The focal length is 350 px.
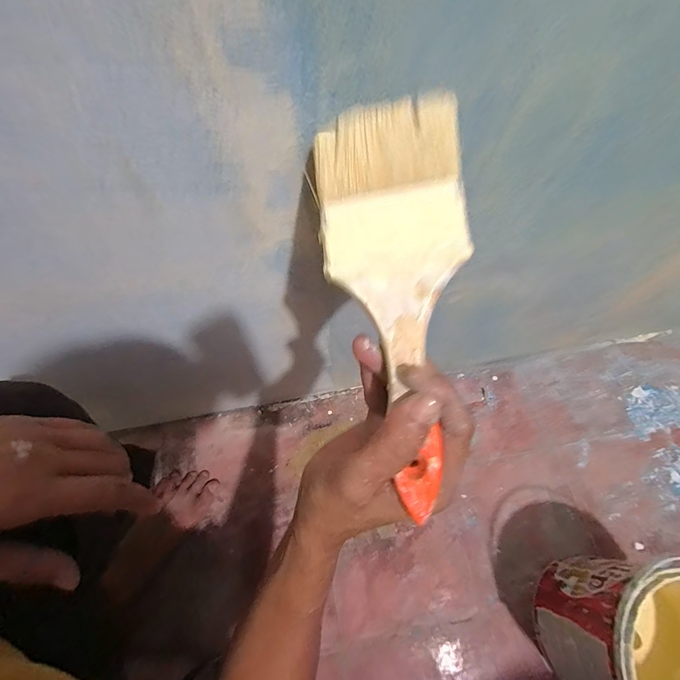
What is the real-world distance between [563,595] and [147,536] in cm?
56.8

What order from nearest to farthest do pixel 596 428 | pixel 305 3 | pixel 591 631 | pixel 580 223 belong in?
1. pixel 305 3
2. pixel 580 223
3. pixel 591 631
4. pixel 596 428

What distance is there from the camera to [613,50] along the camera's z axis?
193 millimetres

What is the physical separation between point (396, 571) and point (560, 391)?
1.365 feet

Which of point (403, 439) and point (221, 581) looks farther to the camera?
point (221, 581)

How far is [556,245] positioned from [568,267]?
0.206 ft

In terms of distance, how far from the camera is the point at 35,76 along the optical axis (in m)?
0.156

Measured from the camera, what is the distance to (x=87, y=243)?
23.9cm

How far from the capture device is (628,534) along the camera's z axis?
1.724ft

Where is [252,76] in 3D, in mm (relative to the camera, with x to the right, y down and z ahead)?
(-43, -129, 170)

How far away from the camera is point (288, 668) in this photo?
0.251 meters

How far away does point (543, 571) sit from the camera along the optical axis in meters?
0.503

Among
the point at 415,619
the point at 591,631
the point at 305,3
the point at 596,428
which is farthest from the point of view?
the point at 596,428

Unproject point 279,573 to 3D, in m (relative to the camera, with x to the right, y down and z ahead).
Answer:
(-0.040, 0.158, 0.233)

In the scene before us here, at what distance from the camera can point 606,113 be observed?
22.6 cm

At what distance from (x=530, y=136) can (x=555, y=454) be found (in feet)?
1.757

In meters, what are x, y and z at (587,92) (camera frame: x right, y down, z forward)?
(0.151, -0.151, 0.211)

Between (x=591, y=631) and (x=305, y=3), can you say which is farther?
(x=591, y=631)

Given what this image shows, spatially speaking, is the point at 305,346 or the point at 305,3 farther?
the point at 305,346

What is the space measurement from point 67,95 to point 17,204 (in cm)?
8.3

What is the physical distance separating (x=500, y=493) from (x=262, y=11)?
0.633 meters

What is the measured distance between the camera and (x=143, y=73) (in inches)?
6.36

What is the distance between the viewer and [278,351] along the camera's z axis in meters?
0.446
